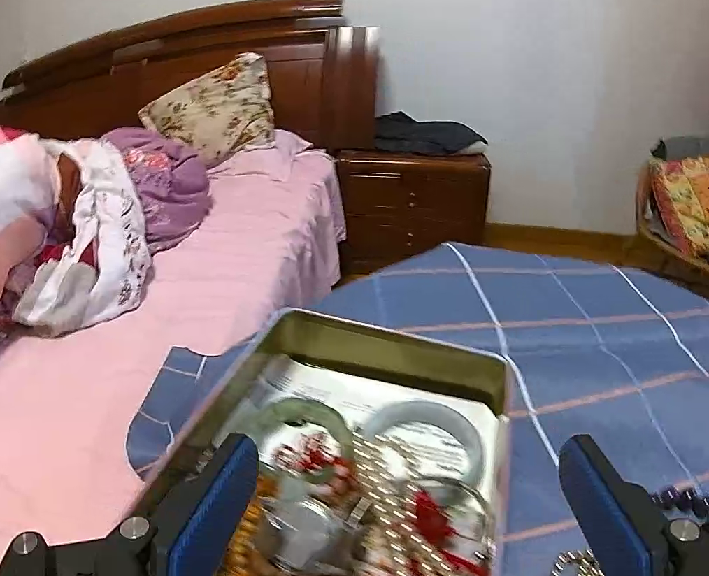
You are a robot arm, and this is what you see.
Quick one: depth of the surface at (x=598, y=107)? Report lengths in metres. Return JSON.
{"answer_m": 1.60}
Let me know the depth of the surface at (x=644, y=226). Report lengths in metres. Return JSON.
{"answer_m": 1.09}
At what distance from the camera does the surface at (x=366, y=59) appear? Report lengths in metres. Return JSON.
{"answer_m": 1.41}
Is the surface at (x=192, y=358) nearer the camera than the surface at (x=538, y=86) is? Return JSON.
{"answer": true}
How far is the surface at (x=175, y=3) from where the picture was taken? Report lengths in metres. Return JSON.
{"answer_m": 1.46}
